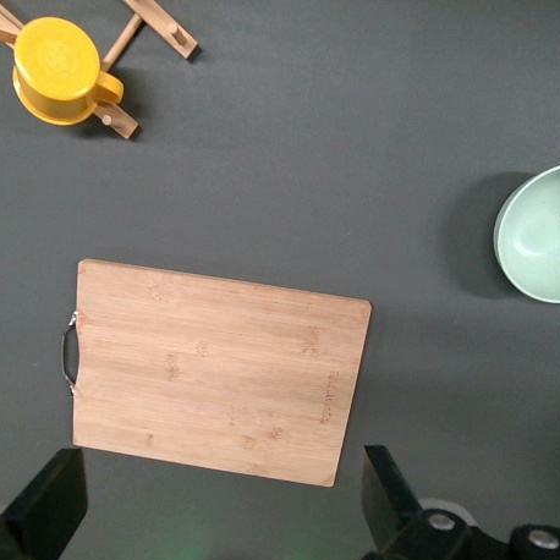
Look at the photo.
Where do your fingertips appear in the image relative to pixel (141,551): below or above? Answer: above
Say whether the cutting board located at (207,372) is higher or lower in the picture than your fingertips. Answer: higher
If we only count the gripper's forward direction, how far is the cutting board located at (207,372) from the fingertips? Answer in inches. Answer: 15.2 inches
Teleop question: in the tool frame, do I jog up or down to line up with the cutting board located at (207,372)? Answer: down
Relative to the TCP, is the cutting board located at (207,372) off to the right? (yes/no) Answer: no
